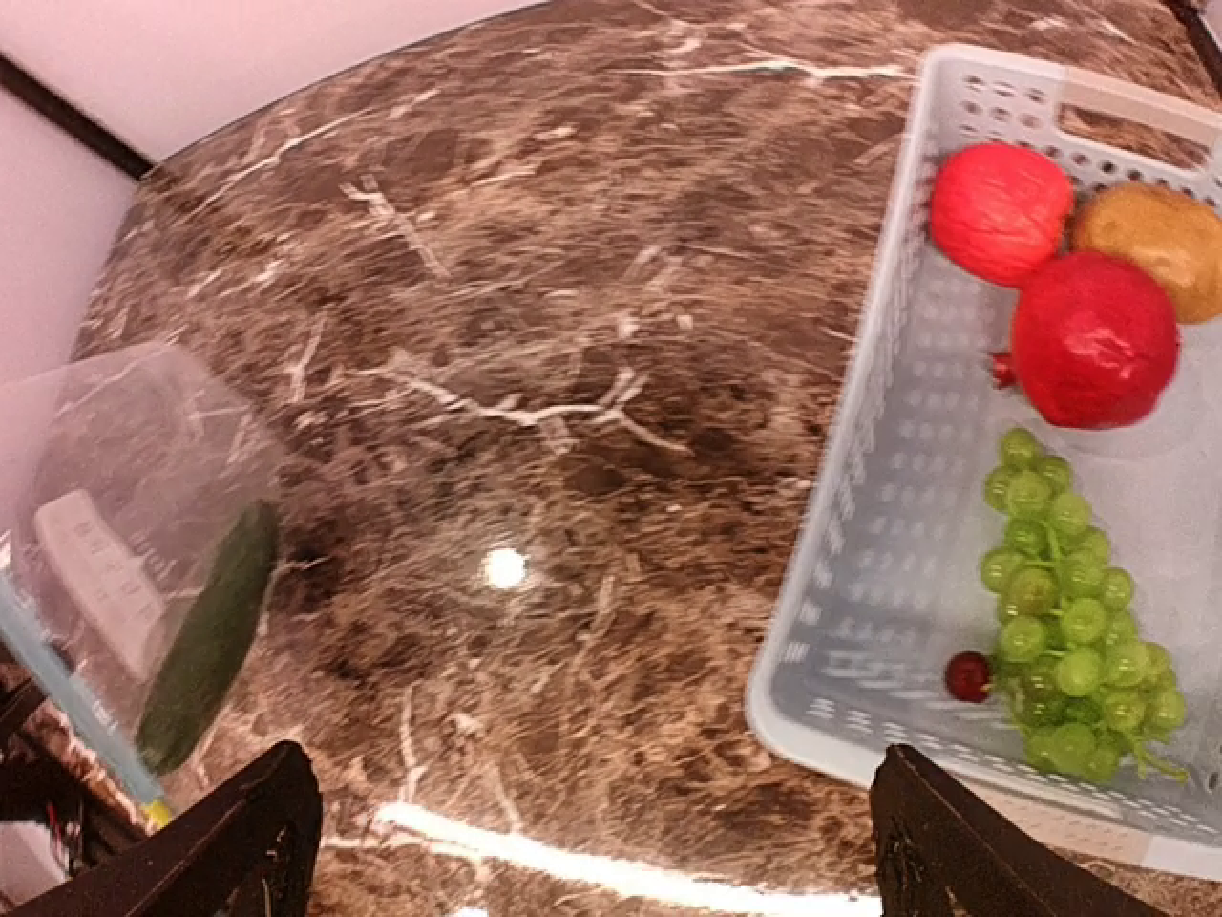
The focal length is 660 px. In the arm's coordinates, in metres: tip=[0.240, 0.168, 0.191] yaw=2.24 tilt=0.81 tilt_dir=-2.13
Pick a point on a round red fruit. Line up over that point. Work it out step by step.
Round red fruit: at (1003, 199)
Where the gripper would land: (744, 706)
Gap right in the picture ≈ 0.135 m
Gap up in the picture ≈ 0.192 m
Picture right, in the arm's axes = (cos(yaw), sin(yaw)) = (cos(2.24), sin(2.24)) = (-0.620, 0.784)
Picture up, in the arm's axes = (-sin(yaw), cos(yaw)) = (-0.784, -0.620)
Move = gap right * picture right + gap up * picture up = 0.135 * (-0.620, 0.784) + 0.192 * (-0.784, -0.620) = (-0.234, -0.013) m
New position = tip + move = (0.240, 0.168) + (-0.234, -0.013) = (0.006, 0.155) m
Distance to move = sqrt((-0.234)^2 + (-0.013)^2) = 0.234 m
Lined up to begin with (within 0.02 m)? 0.234 >= 0.02, so no
